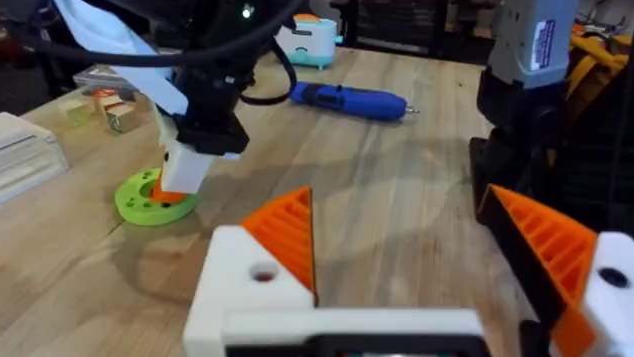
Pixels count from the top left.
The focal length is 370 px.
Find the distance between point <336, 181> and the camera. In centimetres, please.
That's 47.8 cm.
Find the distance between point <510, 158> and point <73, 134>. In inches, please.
23.7 in or so.
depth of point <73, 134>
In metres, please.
The depth is 0.542 m.
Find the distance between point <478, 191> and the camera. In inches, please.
Point <478, 191> sits about 18.2 in away.
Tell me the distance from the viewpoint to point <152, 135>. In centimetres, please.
That's 55.0 cm.
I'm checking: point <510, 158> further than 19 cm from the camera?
Yes
